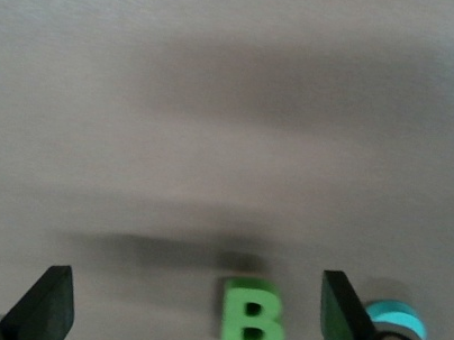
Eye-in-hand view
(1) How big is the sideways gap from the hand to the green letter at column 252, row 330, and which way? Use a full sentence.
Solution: Measured left/right from the fingertips, the green letter at column 252, row 330 sits 0.9 in to the right.
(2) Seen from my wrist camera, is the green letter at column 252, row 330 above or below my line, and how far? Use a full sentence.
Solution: In end-effector coordinates, the vertical delta from the gripper's pointing axis to the green letter at column 252, row 330 is 1.0 in down.
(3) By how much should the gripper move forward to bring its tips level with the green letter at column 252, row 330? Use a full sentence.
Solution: Along the tool axis, the green letter at column 252, row 330 sits beyond the tool tip by 0.7 in.
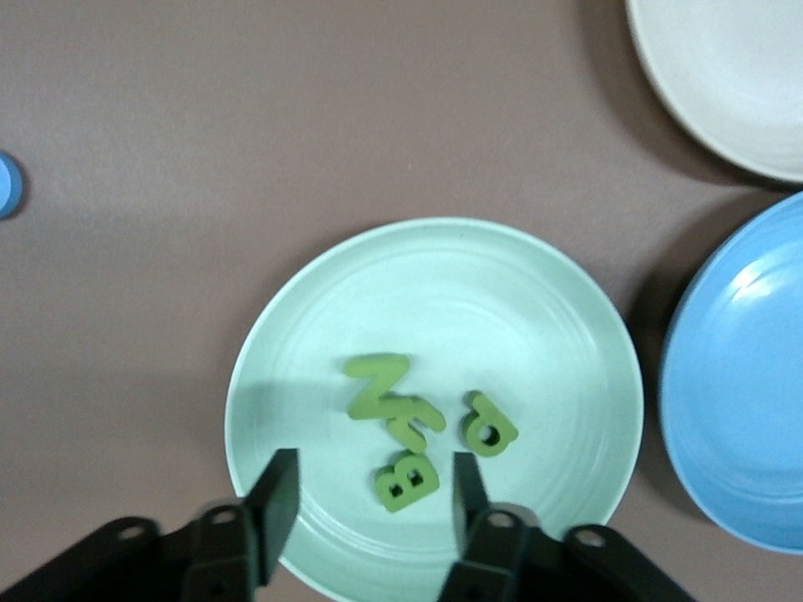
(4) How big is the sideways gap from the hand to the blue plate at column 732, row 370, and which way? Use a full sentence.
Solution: Measured left/right from the fingertips, the blue plate at column 732, row 370 sits 7.3 in to the right.
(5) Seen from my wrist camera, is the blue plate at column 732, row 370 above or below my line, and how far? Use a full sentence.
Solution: In end-effector coordinates, the vertical delta from the gripper's pointing axis to the blue plate at column 732, row 370 is 0.8 in up.
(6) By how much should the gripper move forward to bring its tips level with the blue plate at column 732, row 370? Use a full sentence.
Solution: Along the tool axis, the blue plate at column 732, row 370 sits beyond the tool tip by 3.7 in.
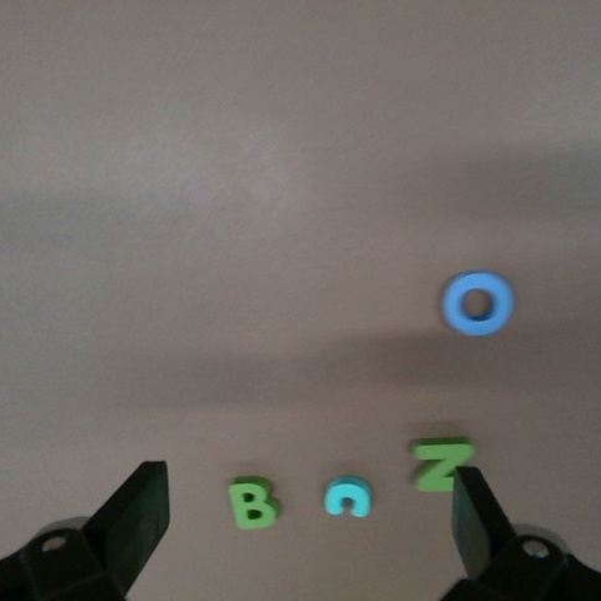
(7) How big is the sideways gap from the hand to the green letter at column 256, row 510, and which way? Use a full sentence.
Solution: Measured left/right from the fingertips, the green letter at column 256, row 510 sits 1.7 in to the left.
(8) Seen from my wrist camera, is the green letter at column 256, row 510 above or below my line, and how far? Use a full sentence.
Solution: In end-effector coordinates, the vertical delta from the gripper's pointing axis to the green letter at column 256, row 510 is 3.0 in down.
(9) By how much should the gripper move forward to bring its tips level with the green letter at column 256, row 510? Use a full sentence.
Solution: Along the tool axis, the green letter at column 256, row 510 sits beyond the tool tip by 5.1 in.
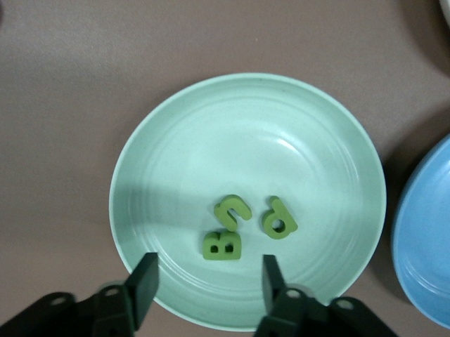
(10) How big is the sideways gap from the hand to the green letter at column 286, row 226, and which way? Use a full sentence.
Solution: Measured left/right from the fingertips, the green letter at column 286, row 226 sits 2.2 in to the right.
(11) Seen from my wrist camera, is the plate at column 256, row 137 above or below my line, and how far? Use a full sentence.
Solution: In end-effector coordinates, the vertical delta from the gripper's pointing axis to the plate at column 256, row 137 is 3.3 in up.
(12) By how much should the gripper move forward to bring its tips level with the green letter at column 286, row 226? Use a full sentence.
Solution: Along the tool axis, the green letter at column 286, row 226 sits beyond the tool tip by 1.8 in.
